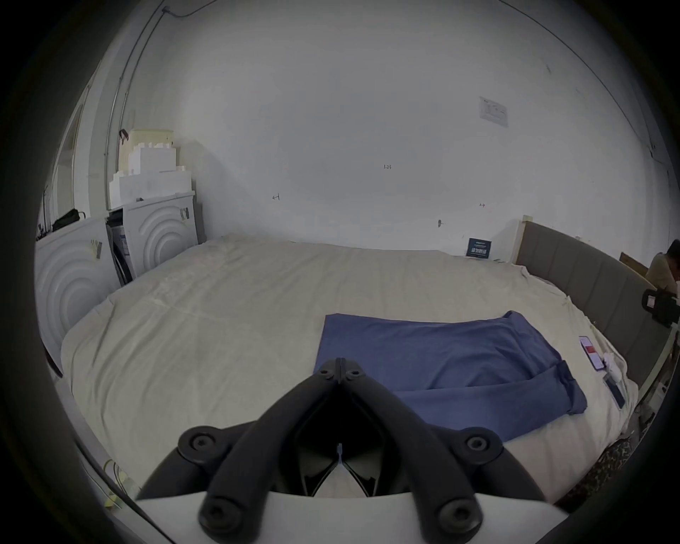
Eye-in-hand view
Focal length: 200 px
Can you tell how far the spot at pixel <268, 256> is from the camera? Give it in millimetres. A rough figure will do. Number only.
881
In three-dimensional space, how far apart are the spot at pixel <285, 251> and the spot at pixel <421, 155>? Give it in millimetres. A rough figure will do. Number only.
898
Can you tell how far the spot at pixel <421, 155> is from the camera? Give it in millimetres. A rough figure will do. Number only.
926
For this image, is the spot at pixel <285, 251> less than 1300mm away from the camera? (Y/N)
Y.
